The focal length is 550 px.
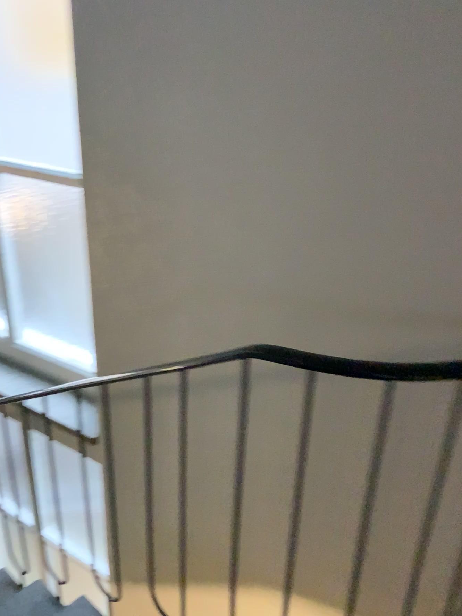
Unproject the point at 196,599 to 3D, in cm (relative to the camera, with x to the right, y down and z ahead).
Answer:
(-13, 112, 212)

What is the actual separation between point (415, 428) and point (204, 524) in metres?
0.96

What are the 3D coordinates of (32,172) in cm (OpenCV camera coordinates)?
(-82, -56, 226)

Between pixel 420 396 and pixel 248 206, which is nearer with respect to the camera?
pixel 420 396

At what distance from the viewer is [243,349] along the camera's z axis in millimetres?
1319

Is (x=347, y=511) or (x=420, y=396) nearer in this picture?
(x=420, y=396)

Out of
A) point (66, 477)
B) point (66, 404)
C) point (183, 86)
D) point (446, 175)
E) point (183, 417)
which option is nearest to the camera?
point (446, 175)

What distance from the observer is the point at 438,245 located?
123cm

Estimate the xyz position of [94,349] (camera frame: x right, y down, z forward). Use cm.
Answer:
(-50, 15, 201)

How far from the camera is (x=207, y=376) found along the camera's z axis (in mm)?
1742

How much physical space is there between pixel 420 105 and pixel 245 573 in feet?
5.28

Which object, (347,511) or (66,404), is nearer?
(347,511)

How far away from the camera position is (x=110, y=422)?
6.83 feet

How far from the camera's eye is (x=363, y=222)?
4.29 feet

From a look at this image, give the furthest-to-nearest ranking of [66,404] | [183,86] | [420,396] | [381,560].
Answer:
1. [66,404]
2. [381,560]
3. [183,86]
4. [420,396]

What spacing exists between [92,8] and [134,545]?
195 centimetres

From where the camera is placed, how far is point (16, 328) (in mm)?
2746

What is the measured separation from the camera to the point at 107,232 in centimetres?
180

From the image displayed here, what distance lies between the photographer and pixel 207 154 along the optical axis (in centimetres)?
148

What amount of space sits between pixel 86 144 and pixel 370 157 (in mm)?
917

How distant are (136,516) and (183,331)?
35.5 inches

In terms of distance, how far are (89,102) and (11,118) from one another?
79 cm

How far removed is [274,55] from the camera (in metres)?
1.29
